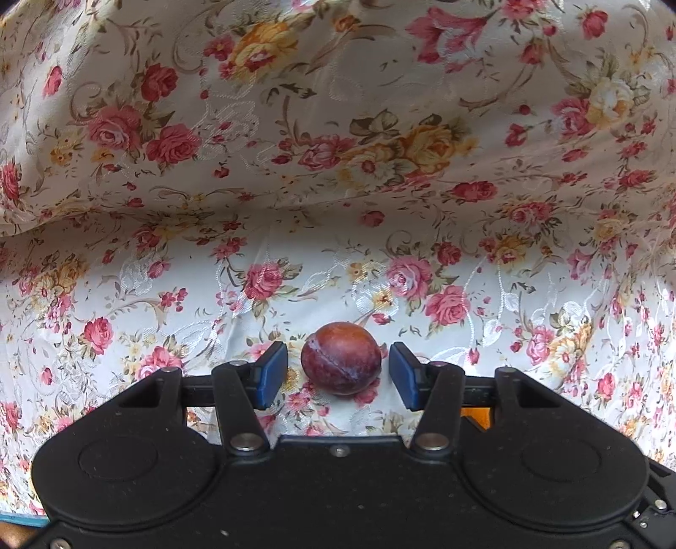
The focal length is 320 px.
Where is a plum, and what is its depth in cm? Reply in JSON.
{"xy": [341, 359], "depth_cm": 14.1}
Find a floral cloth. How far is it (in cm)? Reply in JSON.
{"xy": [222, 180], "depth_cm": 15.3}
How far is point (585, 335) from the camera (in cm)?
17.8
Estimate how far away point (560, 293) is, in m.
0.188
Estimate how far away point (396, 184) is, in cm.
14.3
